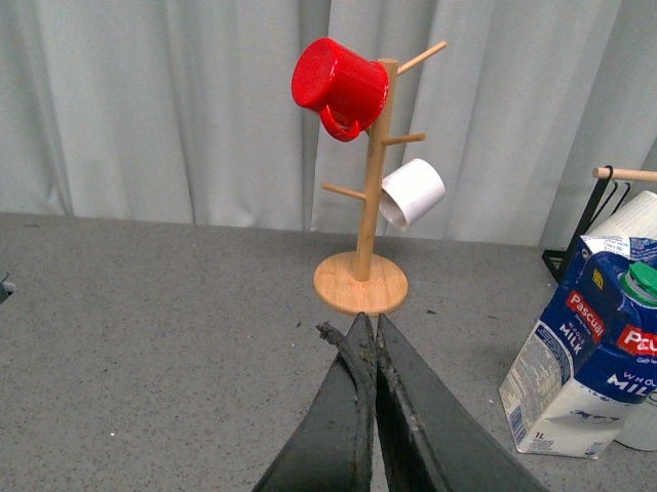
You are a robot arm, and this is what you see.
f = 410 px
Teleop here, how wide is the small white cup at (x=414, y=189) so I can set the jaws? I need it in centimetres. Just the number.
8.7
